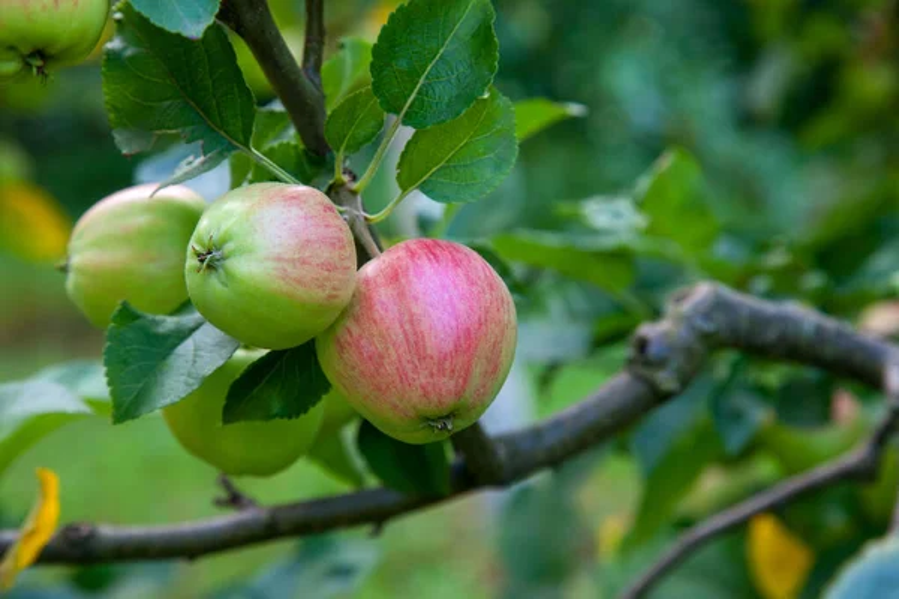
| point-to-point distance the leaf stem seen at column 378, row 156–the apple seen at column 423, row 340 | 78 mm |
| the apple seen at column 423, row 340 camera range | 527 mm |
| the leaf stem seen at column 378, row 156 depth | 564 mm |
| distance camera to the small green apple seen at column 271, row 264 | 520 mm |
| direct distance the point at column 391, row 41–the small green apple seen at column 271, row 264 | 97 mm |
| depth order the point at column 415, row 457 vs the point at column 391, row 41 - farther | The point at column 415, row 457 |
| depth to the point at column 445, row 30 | 554 mm |
